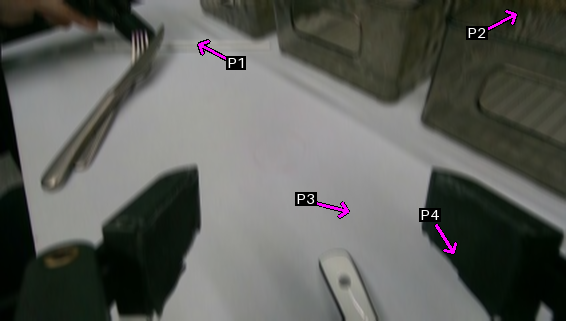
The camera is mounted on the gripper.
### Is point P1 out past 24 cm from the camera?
yes

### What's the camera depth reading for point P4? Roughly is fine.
About 9 cm from the camera.

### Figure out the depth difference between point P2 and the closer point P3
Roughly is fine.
Point P2 sits 5 cm further back.

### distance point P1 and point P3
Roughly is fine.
I'd say 28 cm.

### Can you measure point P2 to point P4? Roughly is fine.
About 25 cm.

